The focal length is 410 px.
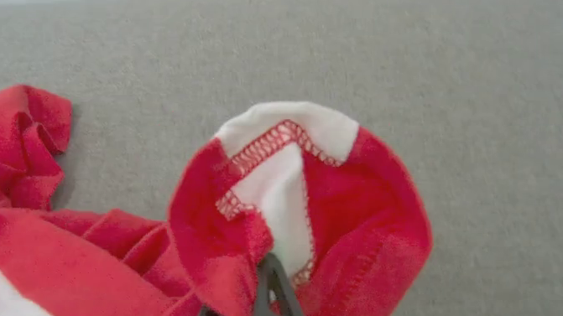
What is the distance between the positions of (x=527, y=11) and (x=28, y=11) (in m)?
0.414

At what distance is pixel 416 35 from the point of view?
0.321 meters

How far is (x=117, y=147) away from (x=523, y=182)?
224mm

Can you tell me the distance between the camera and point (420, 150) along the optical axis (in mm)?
240

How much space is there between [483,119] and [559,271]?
100mm

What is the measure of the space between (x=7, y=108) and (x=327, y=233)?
0.605 feet

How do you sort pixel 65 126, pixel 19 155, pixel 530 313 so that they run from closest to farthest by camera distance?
pixel 530 313 → pixel 19 155 → pixel 65 126

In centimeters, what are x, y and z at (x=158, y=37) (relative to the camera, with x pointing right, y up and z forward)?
(-9.2, 9.0, 31.7)

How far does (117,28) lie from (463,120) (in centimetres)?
26.0

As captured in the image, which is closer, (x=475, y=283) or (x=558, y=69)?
(x=475, y=283)

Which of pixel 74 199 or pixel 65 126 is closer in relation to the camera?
pixel 74 199

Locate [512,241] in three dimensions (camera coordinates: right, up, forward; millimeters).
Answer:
(111, -41, 202)

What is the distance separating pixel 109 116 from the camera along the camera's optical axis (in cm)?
25.2

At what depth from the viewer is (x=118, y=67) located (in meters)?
0.289

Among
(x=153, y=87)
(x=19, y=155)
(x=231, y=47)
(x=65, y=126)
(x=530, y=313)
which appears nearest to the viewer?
(x=530, y=313)

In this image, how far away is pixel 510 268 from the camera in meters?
0.193

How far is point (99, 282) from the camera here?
5.18 inches

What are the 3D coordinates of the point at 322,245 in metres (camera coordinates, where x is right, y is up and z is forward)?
(0.012, -0.025, 0.119)

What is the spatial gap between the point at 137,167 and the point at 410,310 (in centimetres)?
15.7

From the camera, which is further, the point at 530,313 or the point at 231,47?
the point at 231,47

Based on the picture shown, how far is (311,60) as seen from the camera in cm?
29.4

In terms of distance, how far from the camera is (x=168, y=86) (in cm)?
27.3

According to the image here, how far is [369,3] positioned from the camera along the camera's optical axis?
35.4cm
